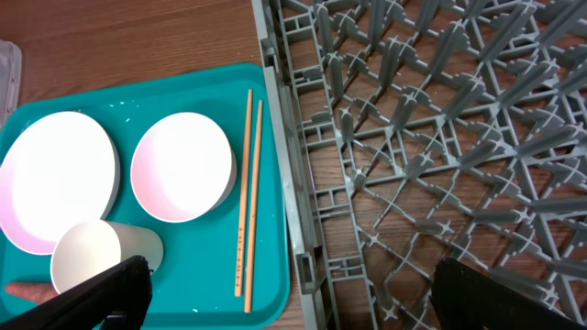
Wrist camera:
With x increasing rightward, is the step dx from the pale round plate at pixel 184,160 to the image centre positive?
yes
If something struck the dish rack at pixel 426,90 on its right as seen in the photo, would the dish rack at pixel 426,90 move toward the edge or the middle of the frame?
the middle
